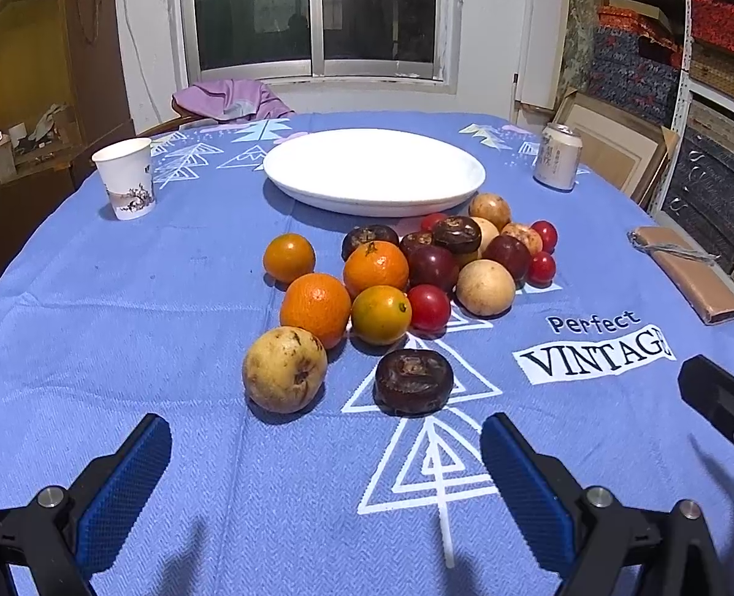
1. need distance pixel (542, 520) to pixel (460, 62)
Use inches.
Approximately 67.1 in.
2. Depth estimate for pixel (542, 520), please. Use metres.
0.069 m.
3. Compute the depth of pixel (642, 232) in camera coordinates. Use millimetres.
Roughly 386 mm.
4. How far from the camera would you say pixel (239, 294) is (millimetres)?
It's about 275 mm away.
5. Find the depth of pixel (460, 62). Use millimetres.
Pixel (460, 62) sits about 1352 mm away.
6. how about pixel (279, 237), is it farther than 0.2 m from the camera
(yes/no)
yes
